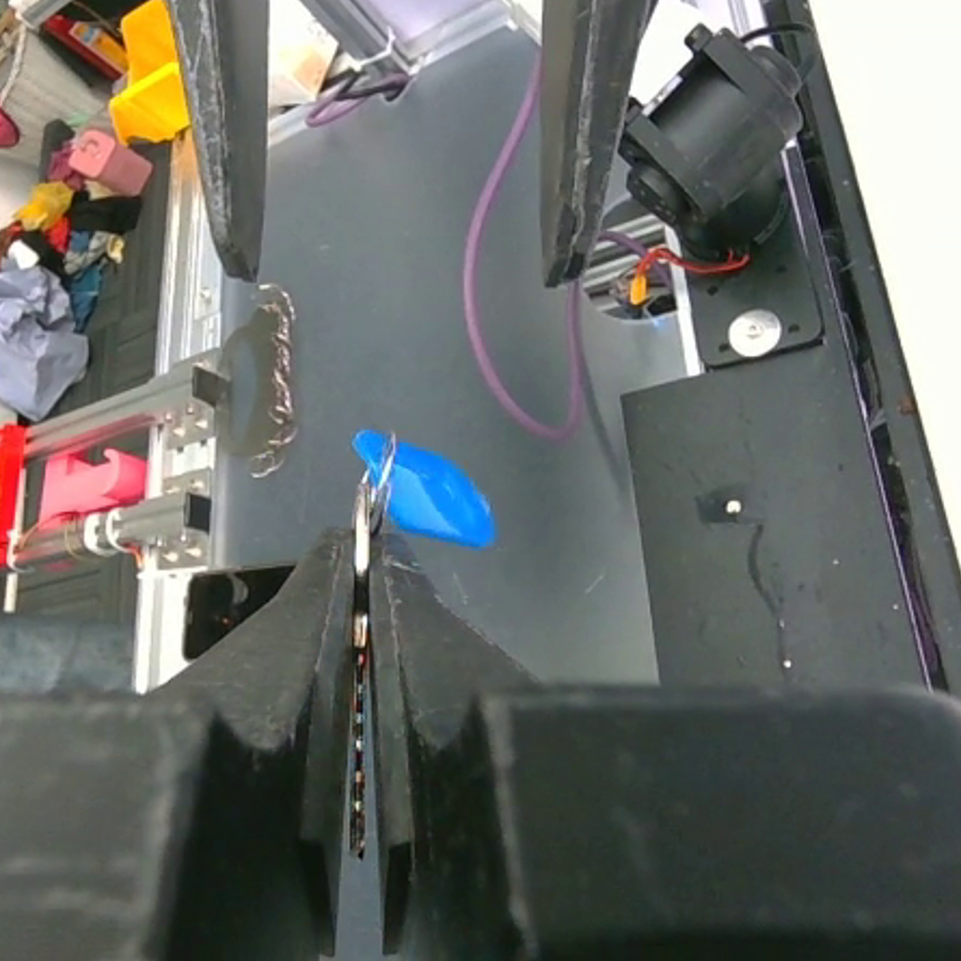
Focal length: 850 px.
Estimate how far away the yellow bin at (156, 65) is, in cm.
90.2
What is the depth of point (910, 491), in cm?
44.3
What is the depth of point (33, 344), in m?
2.290
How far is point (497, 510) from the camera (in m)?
0.578
